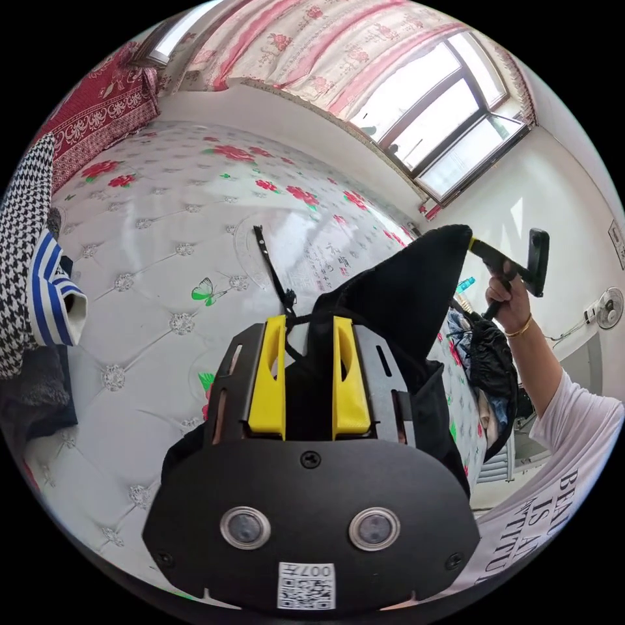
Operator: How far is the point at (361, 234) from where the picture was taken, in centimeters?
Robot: 75.5 centimeters
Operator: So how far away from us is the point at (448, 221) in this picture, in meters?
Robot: 1.719 meters
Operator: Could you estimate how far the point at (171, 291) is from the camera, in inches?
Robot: 9.0 inches
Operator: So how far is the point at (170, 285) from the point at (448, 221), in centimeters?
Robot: 266.2 centimeters
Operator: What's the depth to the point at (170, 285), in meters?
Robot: 0.230 meters
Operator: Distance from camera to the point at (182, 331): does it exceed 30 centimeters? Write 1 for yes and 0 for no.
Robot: 0
